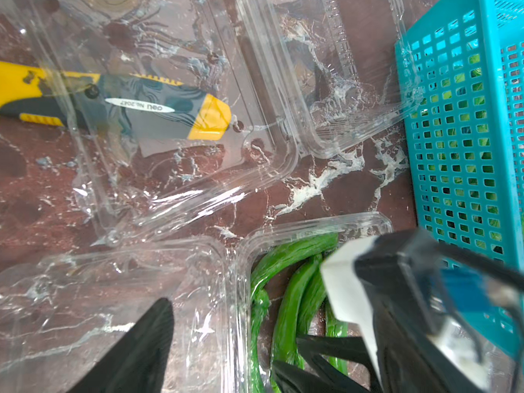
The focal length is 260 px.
side offset from the gripper to the yellow utility knife (m; use signs: + is right) ... -0.140
range to the pepper seen at (284, 332) from gripper tips (m) ... 0.139
forward gap from fingertips along the gripper's axis to the container seen at (361, 225) (m) ... 0.147
the container seen at (361, 225) L/R of the jaws ... right
